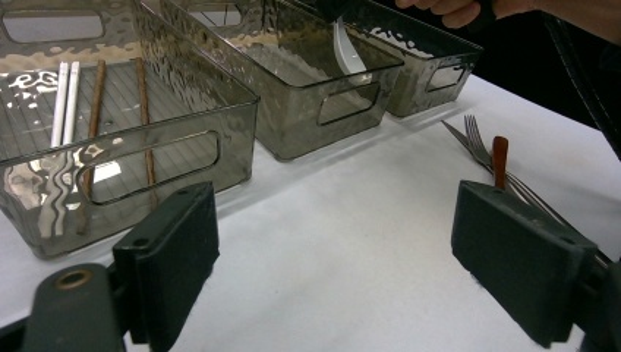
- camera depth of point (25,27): 12.3 inches
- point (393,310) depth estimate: 8.0 inches
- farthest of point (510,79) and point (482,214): point (510,79)
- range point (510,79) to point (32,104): 29.2 inches
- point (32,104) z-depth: 11.6 inches
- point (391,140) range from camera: 14.1 inches
